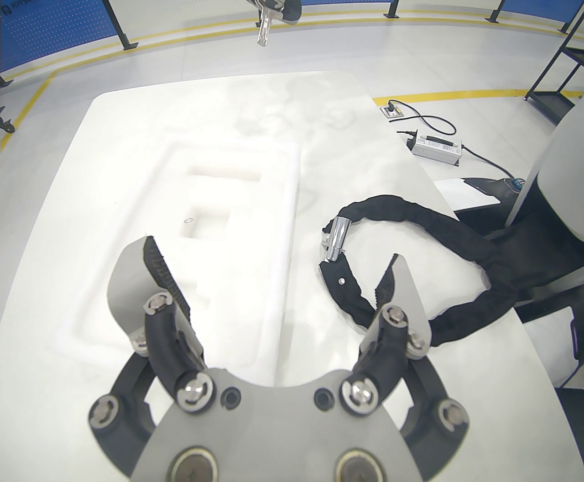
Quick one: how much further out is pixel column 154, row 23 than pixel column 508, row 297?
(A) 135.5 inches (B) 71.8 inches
B
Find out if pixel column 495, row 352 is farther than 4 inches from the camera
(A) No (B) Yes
B
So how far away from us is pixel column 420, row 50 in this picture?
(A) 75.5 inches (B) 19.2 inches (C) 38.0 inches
A
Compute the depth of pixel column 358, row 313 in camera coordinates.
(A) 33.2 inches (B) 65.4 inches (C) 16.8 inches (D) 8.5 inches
D
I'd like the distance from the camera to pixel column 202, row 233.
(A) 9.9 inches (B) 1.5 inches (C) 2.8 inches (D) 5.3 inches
A
